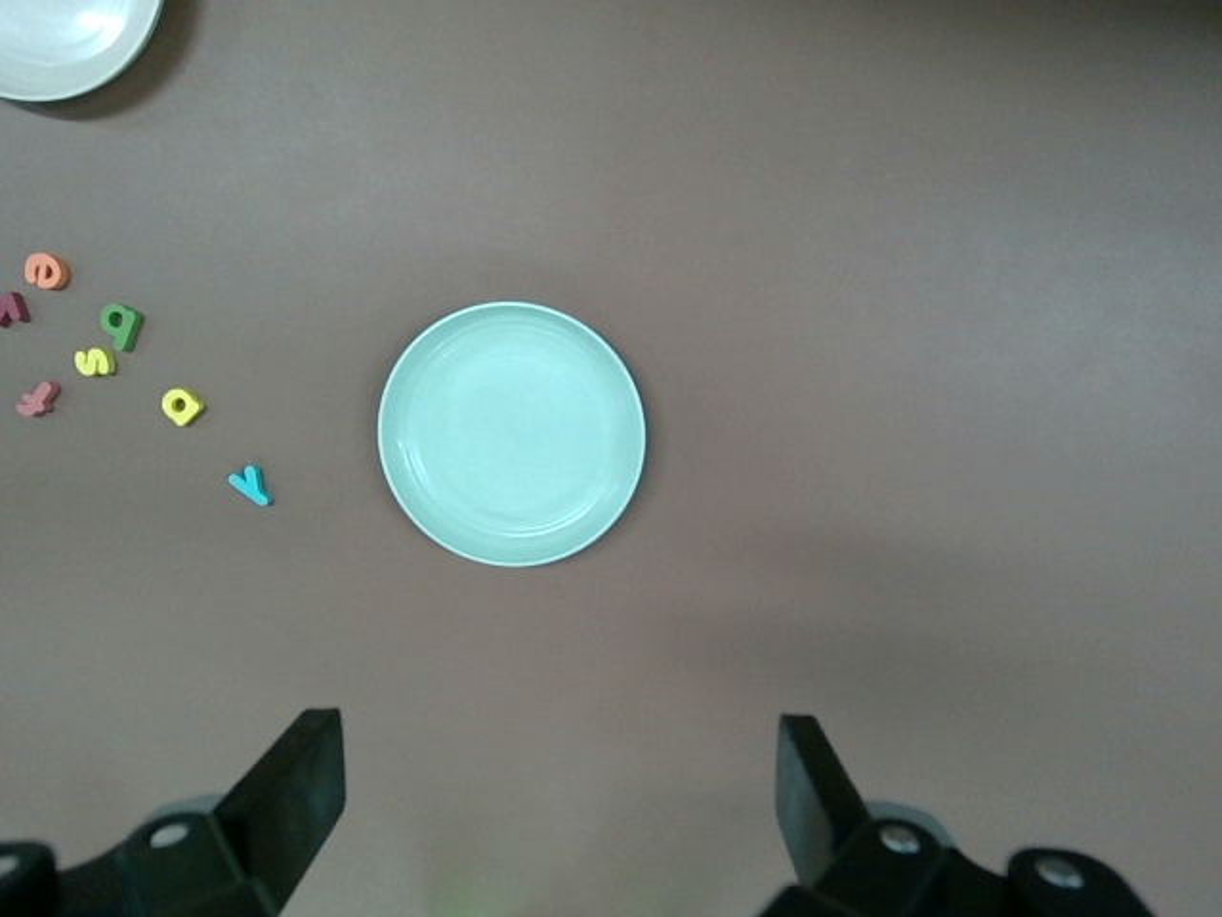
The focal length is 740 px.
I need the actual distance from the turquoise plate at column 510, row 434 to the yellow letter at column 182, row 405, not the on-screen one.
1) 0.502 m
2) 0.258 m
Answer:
2)
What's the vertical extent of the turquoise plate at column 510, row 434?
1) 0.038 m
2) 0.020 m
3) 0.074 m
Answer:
2)
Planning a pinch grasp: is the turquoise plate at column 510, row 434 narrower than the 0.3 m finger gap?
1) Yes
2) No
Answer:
1)
